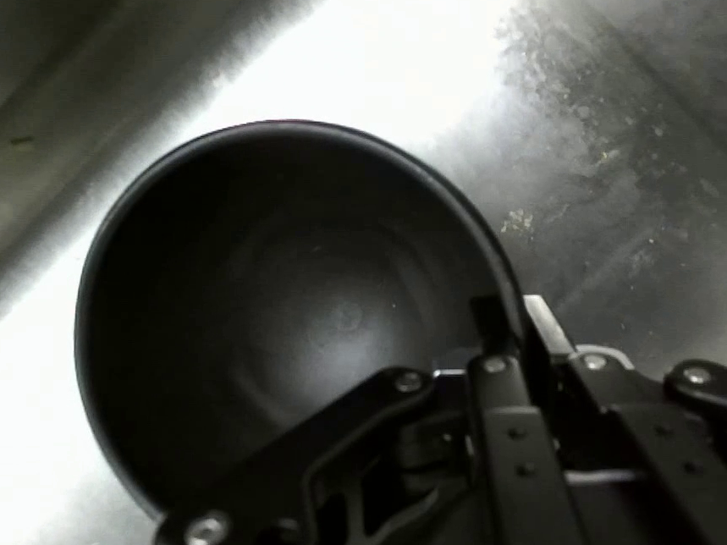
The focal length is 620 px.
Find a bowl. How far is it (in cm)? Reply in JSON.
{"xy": [273, 312], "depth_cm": 20.5}
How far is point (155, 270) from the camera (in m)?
0.184
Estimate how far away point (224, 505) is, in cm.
9.1
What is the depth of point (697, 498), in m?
0.080
